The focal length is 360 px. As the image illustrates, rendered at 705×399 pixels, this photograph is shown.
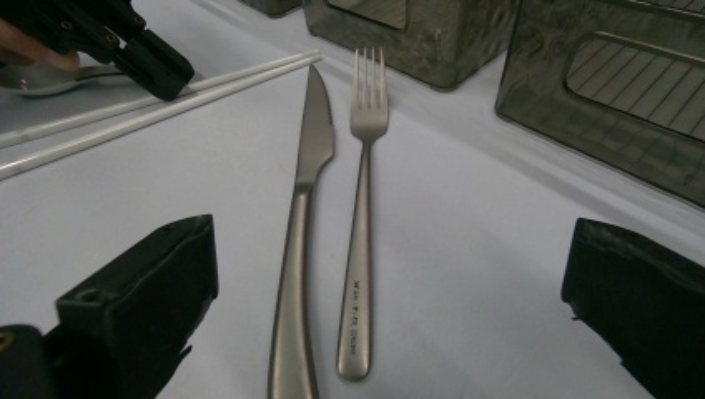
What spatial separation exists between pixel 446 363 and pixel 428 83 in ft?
0.577

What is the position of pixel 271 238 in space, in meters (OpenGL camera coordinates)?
(-0.039, -0.019, -0.177)

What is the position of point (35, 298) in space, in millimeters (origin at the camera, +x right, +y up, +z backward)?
(-150, -47, -171)

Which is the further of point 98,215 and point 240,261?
point 98,215

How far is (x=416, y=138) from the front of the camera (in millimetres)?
211

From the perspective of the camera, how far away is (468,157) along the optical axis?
198 mm

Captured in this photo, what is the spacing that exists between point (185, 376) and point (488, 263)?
13.2 centimetres

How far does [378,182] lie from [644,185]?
5.08 inches

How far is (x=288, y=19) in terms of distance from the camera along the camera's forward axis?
0.329m

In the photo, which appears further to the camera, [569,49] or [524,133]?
[524,133]

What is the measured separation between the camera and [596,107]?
17.3 cm

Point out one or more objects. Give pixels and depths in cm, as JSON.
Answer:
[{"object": "spoon", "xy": [40, 78], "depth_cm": 27.7}, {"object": "knife", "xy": [303, 218], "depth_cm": 18.0}]

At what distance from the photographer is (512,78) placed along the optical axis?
0.647 ft

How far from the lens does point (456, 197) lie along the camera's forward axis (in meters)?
0.181

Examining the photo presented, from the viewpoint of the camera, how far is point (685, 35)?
0.134 meters

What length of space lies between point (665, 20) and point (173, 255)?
18.4 centimetres

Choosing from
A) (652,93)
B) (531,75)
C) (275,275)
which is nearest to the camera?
(275,275)

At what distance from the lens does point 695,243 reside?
5.97 inches
